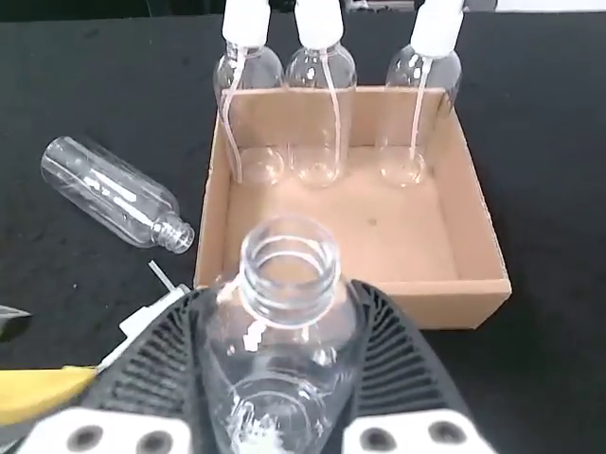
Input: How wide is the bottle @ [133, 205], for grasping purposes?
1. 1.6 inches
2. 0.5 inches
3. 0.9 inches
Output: 1
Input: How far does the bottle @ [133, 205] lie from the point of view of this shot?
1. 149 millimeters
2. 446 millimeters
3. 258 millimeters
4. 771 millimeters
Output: 3
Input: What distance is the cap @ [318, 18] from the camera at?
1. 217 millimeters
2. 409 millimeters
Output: 1
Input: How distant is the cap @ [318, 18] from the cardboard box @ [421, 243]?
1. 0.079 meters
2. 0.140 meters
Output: 2
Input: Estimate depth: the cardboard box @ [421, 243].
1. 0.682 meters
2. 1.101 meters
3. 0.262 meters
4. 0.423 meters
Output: 3
